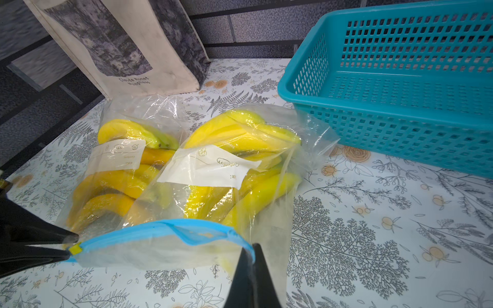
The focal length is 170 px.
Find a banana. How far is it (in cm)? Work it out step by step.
Location: (262, 195)
Edge pixels: (251, 189), (266, 206)
Span in the image = sqrt((266 - 251)**2 + (206 - 189)**2) = 23 px
Real span ~ 2.9 cm
Depth = focal length * real span / span in the image = 170 * 2.9 / 23 = 21.4 cm
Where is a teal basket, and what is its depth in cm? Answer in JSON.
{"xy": [389, 69], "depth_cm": 35.4}
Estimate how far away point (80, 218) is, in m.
0.294
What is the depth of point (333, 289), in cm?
19.1
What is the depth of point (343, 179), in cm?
25.7
